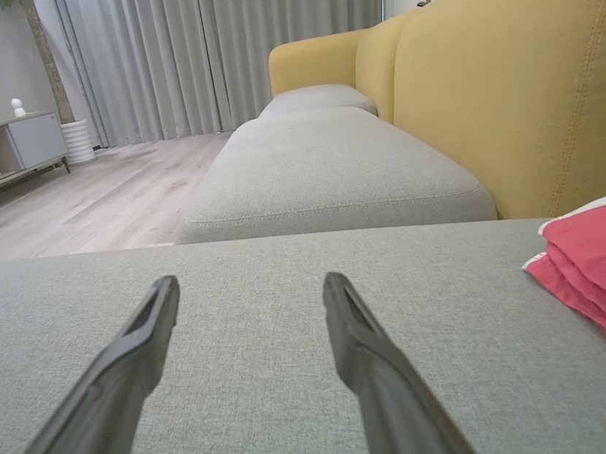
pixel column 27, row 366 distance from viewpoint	23.6 cm
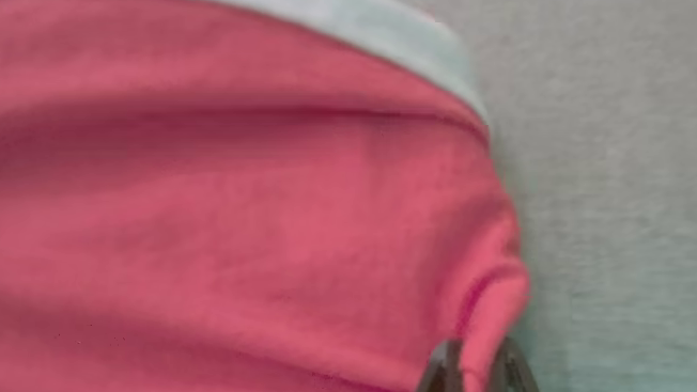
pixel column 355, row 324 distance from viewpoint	11.2 cm
